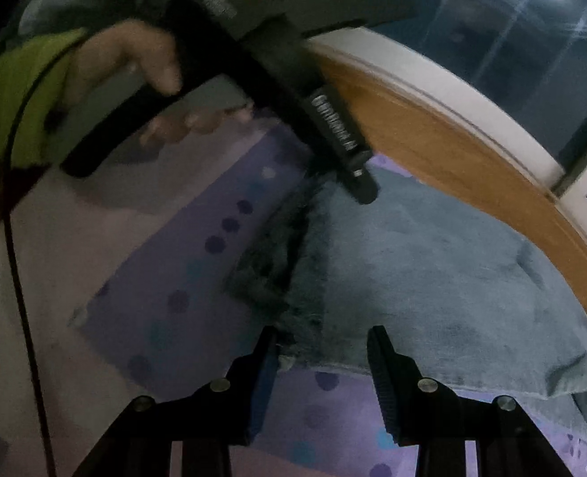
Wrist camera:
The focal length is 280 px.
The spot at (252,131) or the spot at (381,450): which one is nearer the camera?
The spot at (381,450), by the look of it.

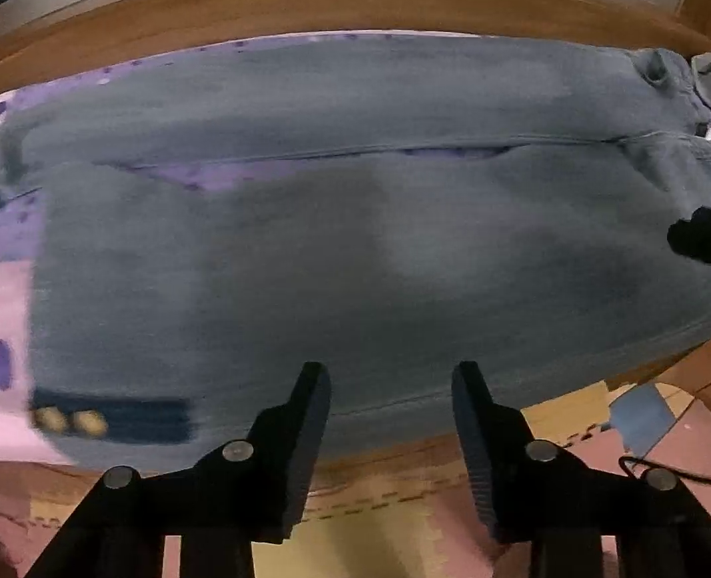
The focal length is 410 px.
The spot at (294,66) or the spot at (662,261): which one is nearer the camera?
The spot at (662,261), by the look of it.

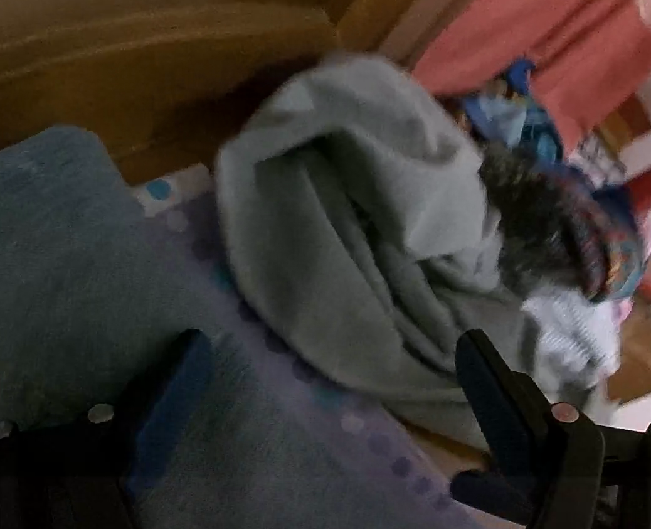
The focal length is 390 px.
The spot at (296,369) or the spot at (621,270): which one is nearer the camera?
The spot at (296,369), by the look of it.

